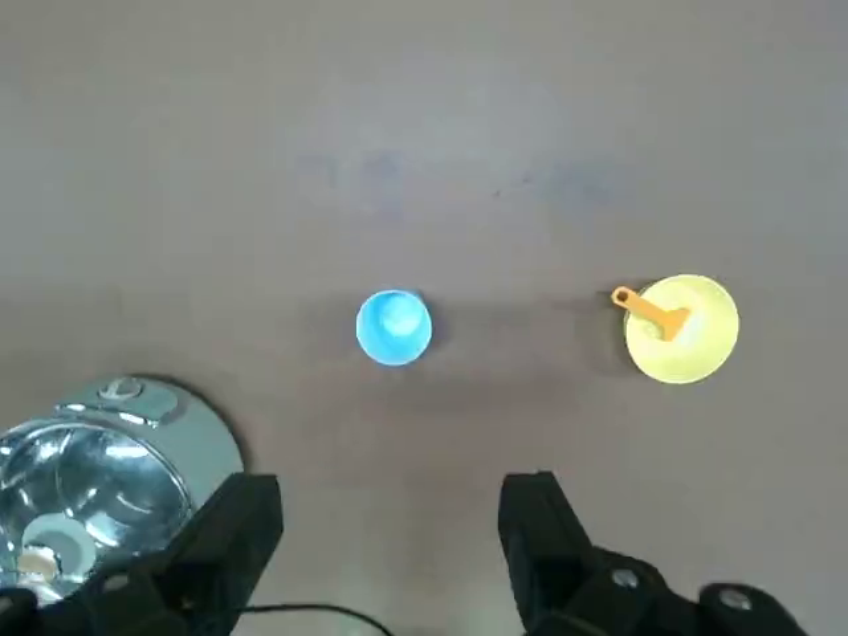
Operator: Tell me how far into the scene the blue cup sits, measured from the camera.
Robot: 59.5 centimetres
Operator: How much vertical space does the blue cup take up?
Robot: 6.7 centimetres
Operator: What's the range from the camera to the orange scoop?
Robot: 56.2 centimetres
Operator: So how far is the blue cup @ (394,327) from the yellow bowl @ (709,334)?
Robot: 35.5 centimetres
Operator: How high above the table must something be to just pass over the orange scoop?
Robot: 5.3 centimetres
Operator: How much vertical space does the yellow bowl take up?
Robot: 4.0 centimetres
